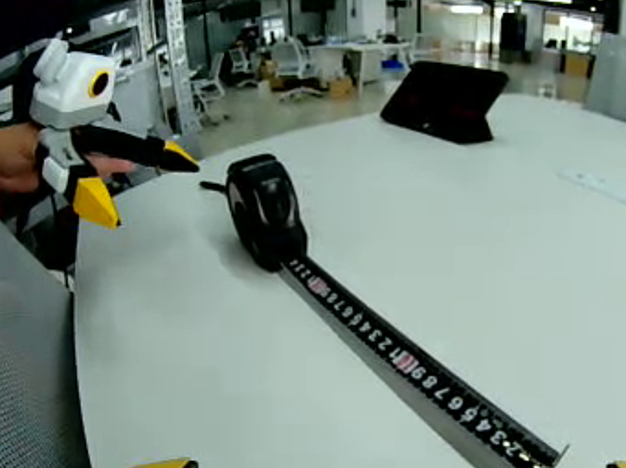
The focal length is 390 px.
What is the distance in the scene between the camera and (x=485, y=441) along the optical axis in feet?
0.501

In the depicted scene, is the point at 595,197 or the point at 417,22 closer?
the point at 595,197

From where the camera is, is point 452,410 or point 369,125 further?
point 369,125

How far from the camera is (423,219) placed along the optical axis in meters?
0.360

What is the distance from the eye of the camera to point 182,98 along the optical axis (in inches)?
39.87

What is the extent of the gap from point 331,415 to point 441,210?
0.245m

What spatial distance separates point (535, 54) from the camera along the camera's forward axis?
457.3cm

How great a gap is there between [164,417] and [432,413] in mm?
158

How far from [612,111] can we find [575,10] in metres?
5.275

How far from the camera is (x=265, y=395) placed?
0.213 meters

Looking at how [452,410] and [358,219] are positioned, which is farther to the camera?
[358,219]

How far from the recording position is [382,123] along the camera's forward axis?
0.673 meters

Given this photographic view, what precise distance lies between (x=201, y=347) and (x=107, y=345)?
0.297ft

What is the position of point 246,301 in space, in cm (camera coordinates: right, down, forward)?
(-5.1, 5.0, 29.1)

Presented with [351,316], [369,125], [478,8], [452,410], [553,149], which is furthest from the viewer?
[478,8]

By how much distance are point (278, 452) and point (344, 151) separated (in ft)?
1.477

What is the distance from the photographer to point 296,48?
483.6cm

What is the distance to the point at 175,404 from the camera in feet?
0.705

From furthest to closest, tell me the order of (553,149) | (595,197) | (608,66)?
(608,66), (553,149), (595,197)

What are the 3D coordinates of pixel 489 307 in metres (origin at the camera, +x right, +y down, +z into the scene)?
(0.121, 0.050, 0.245)

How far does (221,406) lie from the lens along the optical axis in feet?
0.689

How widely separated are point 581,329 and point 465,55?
552.0cm

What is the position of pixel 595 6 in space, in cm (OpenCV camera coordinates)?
(384.2, -359.5, 389.5)
